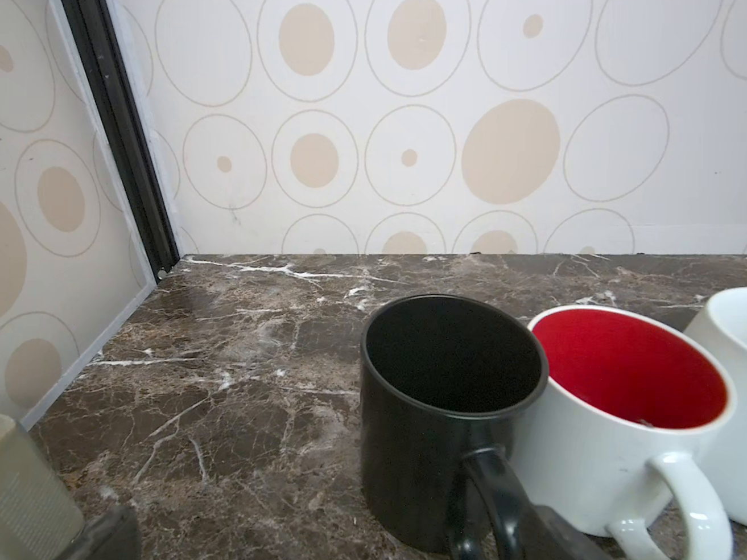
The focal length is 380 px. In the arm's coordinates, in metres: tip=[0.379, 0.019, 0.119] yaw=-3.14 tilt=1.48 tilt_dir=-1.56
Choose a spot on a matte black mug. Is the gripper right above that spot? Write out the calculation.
Matte black mug: at (441, 419)
Going straight down, the gripper lands: below the picture
Offset right in the picture: about 0.042 m
Offset up in the picture: about 0.050 m
Picture right, in the arm's axes = (cos(yaw), sin(yaw)) = (cos(-3.14), sin(-3.14)) = (-1.000, -0.002)
Picture up, in the arm's axes = (-sin(yaw), cos(yaw)) = (0.002, -1.000)
Move = offset right * picture right + offset up * picture up = 0.042 * (-1.000, -0.002) + 0.050 * (0.002, -1.000) = (-0.042, -0.050) m
Goal = tip + move = (0.379, 0.019) + (-0.042, -0.050) = (0.337, -0.031) m
Distance to move = sqrt((-0.042)^2 + (-0.050)^2) = 0.065 m
Lined up (within 0.02 m)? 0.065 >= 0.02, so no
